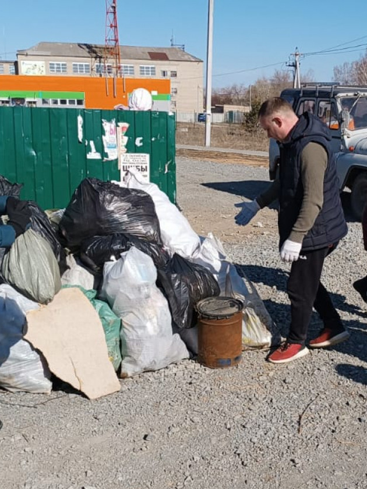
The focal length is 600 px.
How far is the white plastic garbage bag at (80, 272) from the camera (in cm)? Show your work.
Endpoints: (61, 277), (100, 278)
Actual span: about 28.2 cm
Span in pixels = sqrt((100 - 61)^2 + (278 - 277)^2) = 39 px
Distance = focal length * actual span / span in pixels = 600 * 28.2 / 39 = 433.8 cm
